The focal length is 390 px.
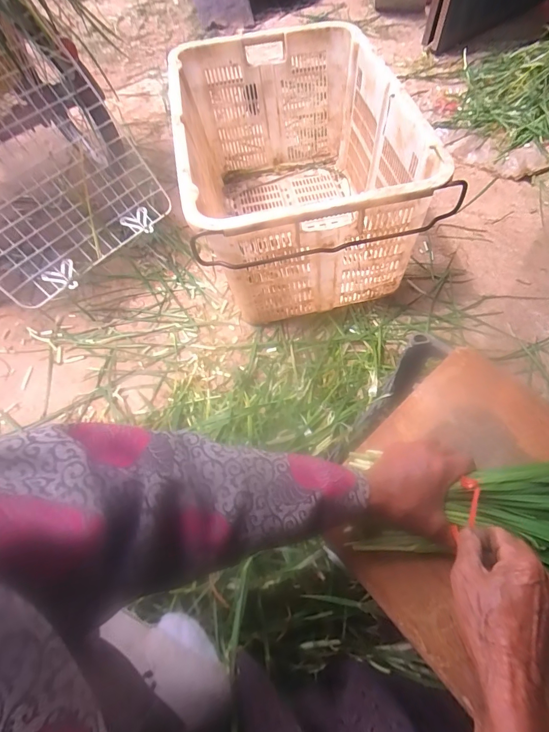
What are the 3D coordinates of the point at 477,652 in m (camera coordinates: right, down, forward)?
(0.146, 0.202, 0.282)

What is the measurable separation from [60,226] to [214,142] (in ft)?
1.730

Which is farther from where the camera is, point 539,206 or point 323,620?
point 539,206

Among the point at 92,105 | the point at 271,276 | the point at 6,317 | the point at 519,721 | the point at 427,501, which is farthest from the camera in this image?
the point at 6,317

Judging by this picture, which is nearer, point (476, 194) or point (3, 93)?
point (3, 93)

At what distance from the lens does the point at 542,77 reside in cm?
123.3

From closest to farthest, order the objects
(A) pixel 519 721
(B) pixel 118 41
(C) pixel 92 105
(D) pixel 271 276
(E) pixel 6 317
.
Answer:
1. (A) pixel 519 721
2. (D) pixel 271 276
3. (C) pixel 92 105
4. (E) pixel 6 317
5. (B) pixel 118 41

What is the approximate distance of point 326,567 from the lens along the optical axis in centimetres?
60.4

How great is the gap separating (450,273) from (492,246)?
178 millimetres

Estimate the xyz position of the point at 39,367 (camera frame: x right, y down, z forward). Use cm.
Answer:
(-56.5, -0.3, 100.3)

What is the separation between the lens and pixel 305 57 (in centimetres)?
102.2

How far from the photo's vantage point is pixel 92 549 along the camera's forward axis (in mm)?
288

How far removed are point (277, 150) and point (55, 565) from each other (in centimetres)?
133.2

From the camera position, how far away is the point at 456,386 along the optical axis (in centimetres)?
55.1

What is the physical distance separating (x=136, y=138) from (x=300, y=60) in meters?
0.708

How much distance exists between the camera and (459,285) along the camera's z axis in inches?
39.02

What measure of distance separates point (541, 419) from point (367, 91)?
2.960 feet

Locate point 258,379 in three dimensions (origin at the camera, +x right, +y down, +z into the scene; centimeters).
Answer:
(-3.2, 2.5, 89.2)

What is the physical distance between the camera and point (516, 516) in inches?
15.57

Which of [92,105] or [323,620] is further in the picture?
[92,105]

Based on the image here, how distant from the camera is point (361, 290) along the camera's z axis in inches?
36.06

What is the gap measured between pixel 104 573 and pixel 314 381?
608 mm

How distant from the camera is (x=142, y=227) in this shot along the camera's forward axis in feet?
3.299
